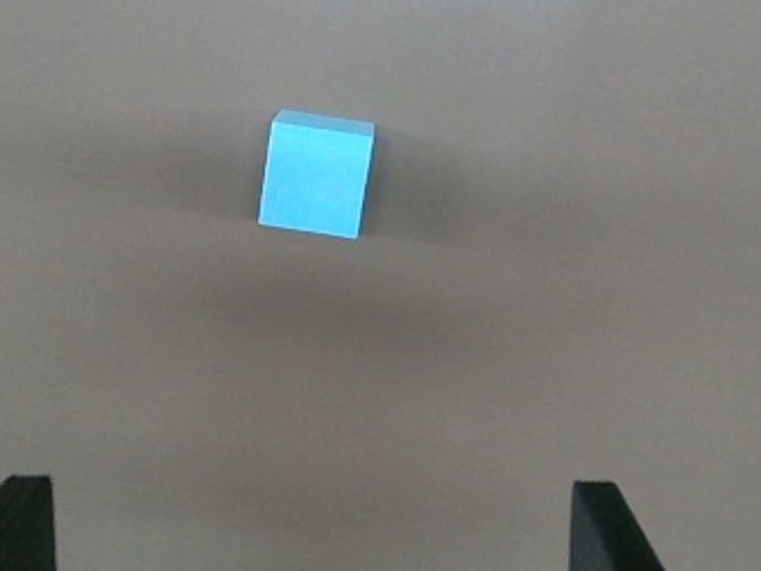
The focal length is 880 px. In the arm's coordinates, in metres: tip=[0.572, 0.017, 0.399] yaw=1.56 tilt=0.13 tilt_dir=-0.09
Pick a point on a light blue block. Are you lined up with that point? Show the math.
Light blue block: pixel (318, 175)
Going straight down, the gripper lands at: (359, 143)
Gap right in the image ≈ -0.025 m
Gap up in the image ≈ -0.019 m
Image right, in the arm's axes = (cos(yaw), sin(yaw)) = (cos(1.56), sin(1.56)) = (0.011, 1.000)
Image up, in the arm's axes = (-sin(yaw), cos(yaw)) = (-1.000, 0.011)
Move = gap right * image right + gap up * image up = -0.025 * (0.011, 1.000) + (-0.019) * (-1.000, 0.011) = (0.019, -0.025) m
Goal = tip + move = (0.572, 0.017) + (0.019, -0.025) = (0.591, -0.008) m
Length of the move = sqrt(0.019^2 + (-0.025)^2) = 0.031 m
Lined up (within 0.02 m)? 0.031 >= 0.02, so no
